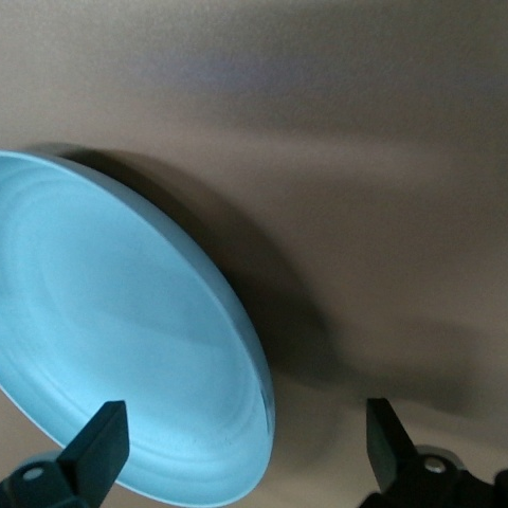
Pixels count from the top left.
Up-down offset from the TCP line to the light blue plate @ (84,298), per the wrist camera? Measure in centimetres. No need to be exact. 3 cm up
What lateral correction lines the TCP up with the light blue plate? Measure in centimetres. No need to be exact. 9 cm left
